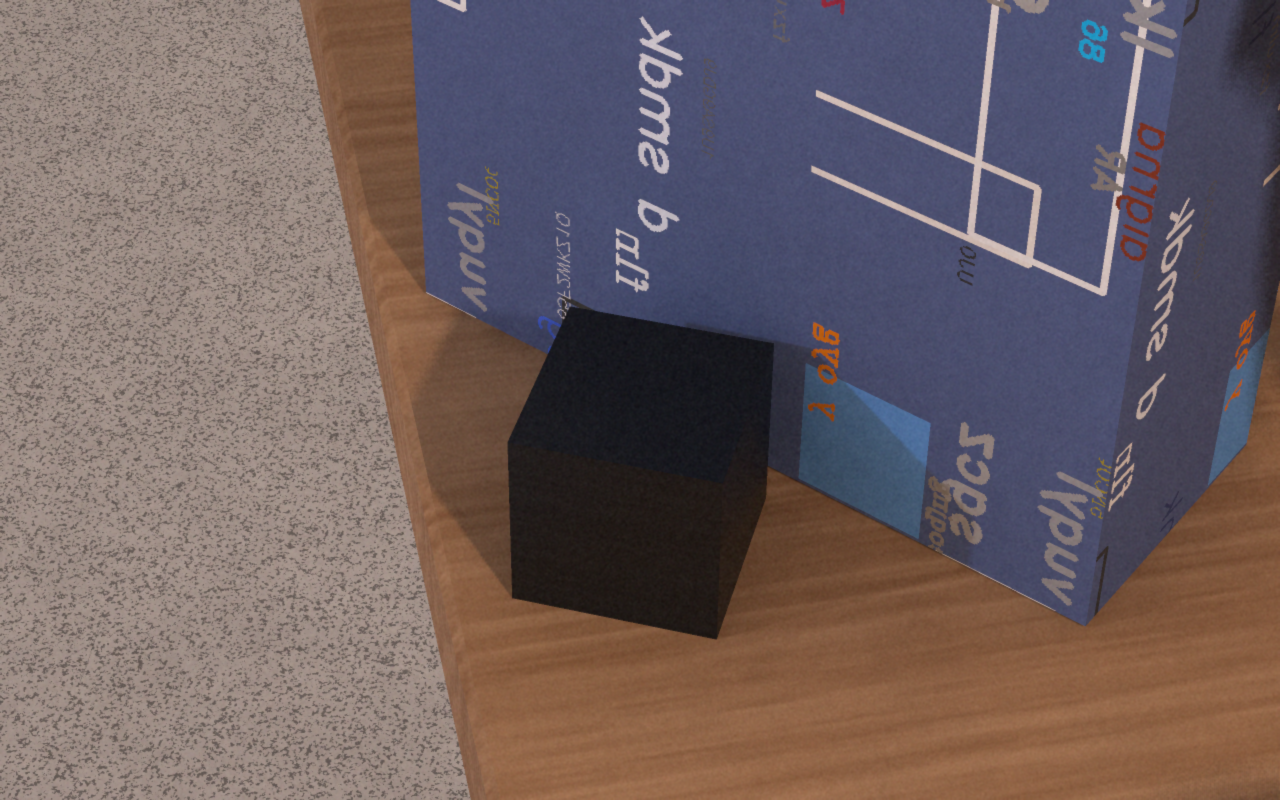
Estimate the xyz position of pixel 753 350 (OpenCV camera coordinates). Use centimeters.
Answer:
(2.1, -0.9, 51.3)

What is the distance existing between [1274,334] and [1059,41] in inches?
6.10

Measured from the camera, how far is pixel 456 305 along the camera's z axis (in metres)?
0.580

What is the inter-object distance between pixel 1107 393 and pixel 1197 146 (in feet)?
0.156

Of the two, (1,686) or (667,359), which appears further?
(1,686)

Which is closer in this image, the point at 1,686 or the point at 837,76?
the point at 837,76

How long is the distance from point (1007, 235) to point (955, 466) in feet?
0.183

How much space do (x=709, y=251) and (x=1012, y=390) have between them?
66 millimetres

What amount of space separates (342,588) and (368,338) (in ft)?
0.803

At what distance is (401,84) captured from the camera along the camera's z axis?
0.642m

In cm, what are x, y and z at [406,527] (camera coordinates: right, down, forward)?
(-15.1, 8.3, 182.1)

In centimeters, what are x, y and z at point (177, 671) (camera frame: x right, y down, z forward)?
(-28.3, 16.6, 172.4)

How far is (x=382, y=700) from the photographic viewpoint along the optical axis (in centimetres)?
170.8

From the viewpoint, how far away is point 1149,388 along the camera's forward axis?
0.487 m

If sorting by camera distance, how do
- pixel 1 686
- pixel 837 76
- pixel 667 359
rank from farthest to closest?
pixel 1 686 → pixel 667 359 → pixel 837 76

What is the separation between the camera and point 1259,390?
565 mm

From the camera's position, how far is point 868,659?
508 millimetres

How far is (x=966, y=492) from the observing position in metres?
0.514

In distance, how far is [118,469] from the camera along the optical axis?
73.22 inches

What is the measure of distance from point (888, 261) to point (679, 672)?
0.083 meters

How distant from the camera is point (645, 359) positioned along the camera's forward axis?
51.1cm

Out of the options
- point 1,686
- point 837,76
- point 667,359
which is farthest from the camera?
point 1,686
